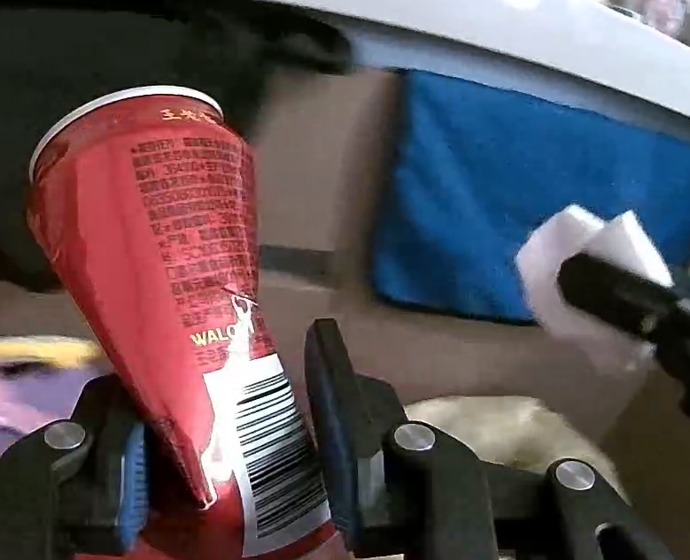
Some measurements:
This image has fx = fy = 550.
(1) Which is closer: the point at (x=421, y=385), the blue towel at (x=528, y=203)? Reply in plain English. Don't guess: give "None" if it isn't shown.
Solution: That would be the blue towel at (x=528, y=203).
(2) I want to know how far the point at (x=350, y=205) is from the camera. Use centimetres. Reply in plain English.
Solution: Approximately 36.5 centimeters.
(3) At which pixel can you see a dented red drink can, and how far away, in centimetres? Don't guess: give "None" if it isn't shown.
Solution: (x=182, y=282), 9.2 centimeters
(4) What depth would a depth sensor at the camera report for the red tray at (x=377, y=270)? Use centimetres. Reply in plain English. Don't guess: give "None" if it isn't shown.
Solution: None
